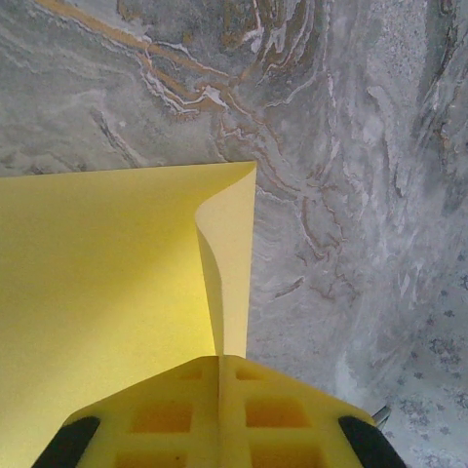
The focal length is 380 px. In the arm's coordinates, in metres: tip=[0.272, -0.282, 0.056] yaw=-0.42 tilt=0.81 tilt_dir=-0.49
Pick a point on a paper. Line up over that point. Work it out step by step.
Paper: at (97, 272)
Going straight down, the gripper lands at: (123, 306)
Gap right in the image: about -0.006 m
Gap up in the image: about 0.016 m
Image right, in the arm's axes = (cos(yaw), sin(yaw)) = (cos(-0.42), sin(-0.42)) = (0.913, -0.408)
Image up, in the arm's axes = (-sin(yaw), cos(yaw)) = (0.408, 0.913)
Move = gap right * image right + gap up * image up = -0.006 * (0.913, -0.408) + 0.016 * (0.408, 0.913) = (0.001, 0.017) m
New position = tip + move = (0.272, -0.282) + (0.001, 0.017) = (0.273, -0.265) m
Length of the move = sqrt(0.001^2 + 0.017^2) = 0.017 m
Lined up to begin with (within 0.02 m)? 0.017 < 0.02, so yes
